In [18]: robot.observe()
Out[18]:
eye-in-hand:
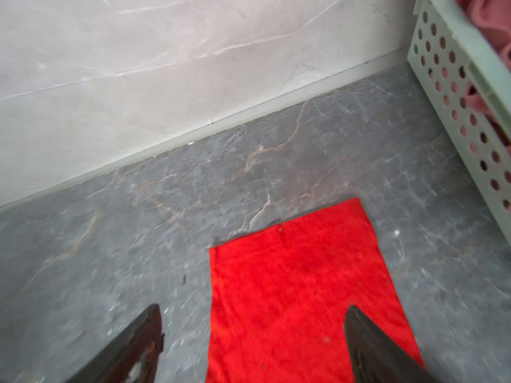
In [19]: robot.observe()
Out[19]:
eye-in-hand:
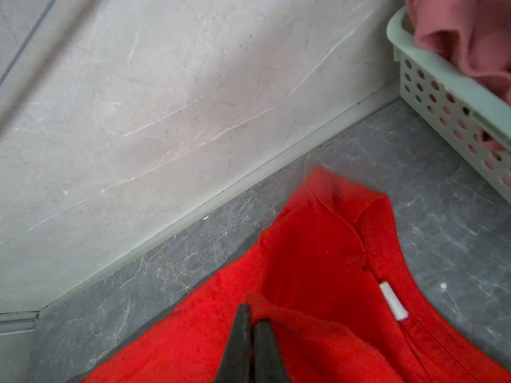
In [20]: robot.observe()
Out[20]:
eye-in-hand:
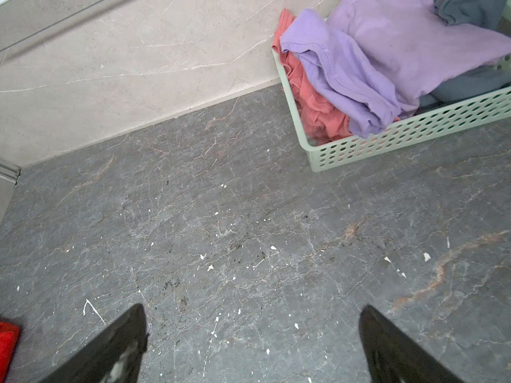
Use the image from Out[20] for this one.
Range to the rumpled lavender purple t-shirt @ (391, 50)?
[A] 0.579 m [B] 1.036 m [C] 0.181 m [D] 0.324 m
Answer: D
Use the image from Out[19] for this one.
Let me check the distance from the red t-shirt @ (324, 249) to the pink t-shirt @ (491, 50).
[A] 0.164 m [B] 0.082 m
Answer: A
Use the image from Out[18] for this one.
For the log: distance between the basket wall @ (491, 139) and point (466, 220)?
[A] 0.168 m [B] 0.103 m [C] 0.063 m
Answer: C
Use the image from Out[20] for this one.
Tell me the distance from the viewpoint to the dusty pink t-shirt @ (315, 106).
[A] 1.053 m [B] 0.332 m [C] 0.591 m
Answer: B
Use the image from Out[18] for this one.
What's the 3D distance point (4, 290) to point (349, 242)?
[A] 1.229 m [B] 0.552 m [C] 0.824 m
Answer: B
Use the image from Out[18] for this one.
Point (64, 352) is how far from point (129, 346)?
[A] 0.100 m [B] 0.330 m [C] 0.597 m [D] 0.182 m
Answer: B
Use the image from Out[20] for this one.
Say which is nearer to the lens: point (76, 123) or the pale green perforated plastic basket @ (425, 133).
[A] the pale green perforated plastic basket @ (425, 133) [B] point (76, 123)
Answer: A
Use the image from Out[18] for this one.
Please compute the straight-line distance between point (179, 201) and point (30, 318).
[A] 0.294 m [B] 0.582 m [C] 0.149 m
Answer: A
